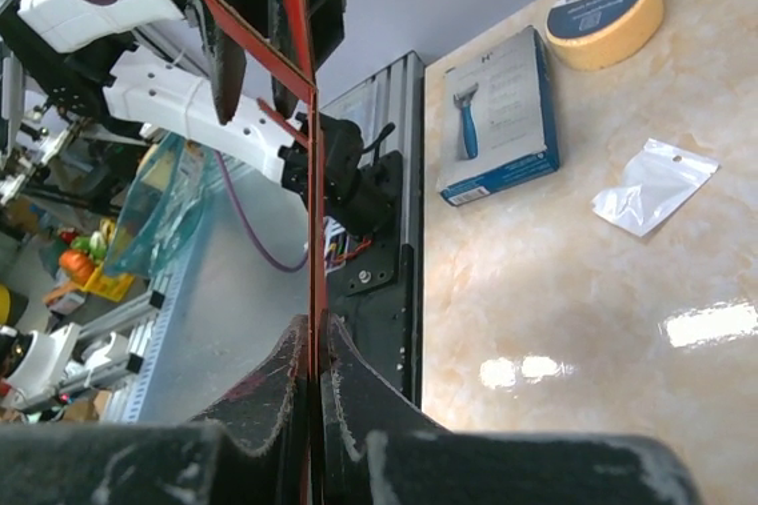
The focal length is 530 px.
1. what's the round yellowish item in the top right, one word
tape
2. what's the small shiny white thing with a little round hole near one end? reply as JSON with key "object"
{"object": "plastic pouch"}
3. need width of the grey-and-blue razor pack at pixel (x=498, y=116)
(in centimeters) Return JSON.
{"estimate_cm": 11.9}
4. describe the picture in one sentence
A wrist camera view past dark gripper fingers shows a glossy marbled tabletop with a razor box, a small white plastic pouch and a roll of tape, next to a white and black robot arm with a cluttered workspace behind it.
